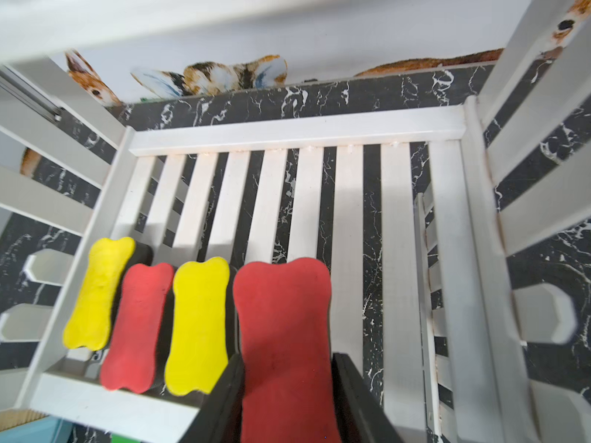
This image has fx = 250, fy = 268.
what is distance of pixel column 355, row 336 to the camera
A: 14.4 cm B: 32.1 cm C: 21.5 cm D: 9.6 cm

A

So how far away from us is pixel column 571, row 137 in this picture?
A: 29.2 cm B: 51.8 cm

A

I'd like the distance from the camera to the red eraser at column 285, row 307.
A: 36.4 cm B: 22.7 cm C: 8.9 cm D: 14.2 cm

C

